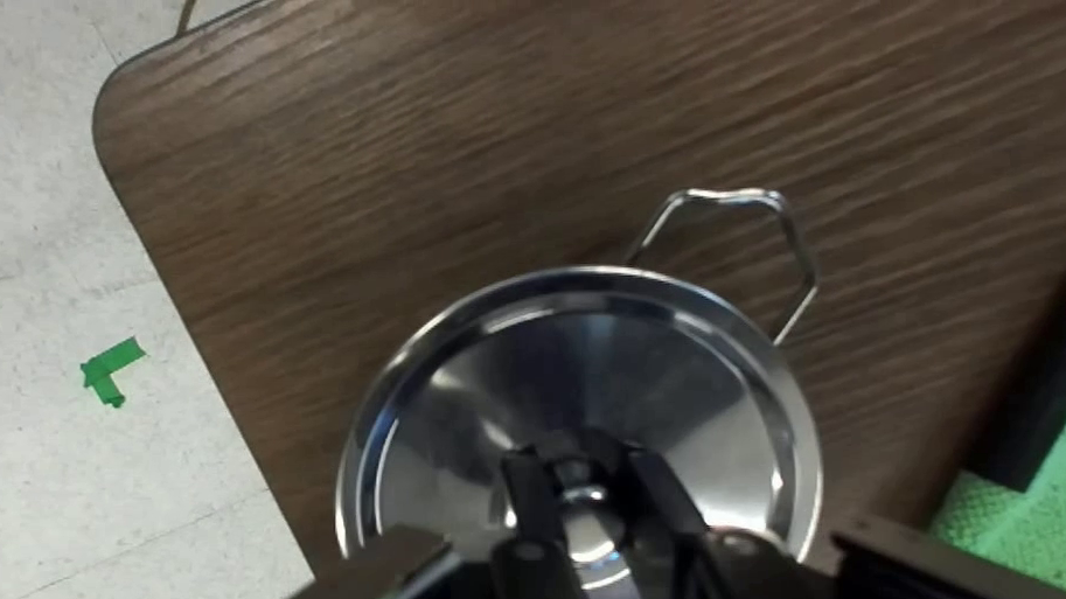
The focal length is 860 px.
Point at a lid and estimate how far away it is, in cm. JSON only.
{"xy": [604, 348], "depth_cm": 18.2}
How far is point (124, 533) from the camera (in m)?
1.075
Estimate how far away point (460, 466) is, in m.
0.191
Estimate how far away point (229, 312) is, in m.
0.206
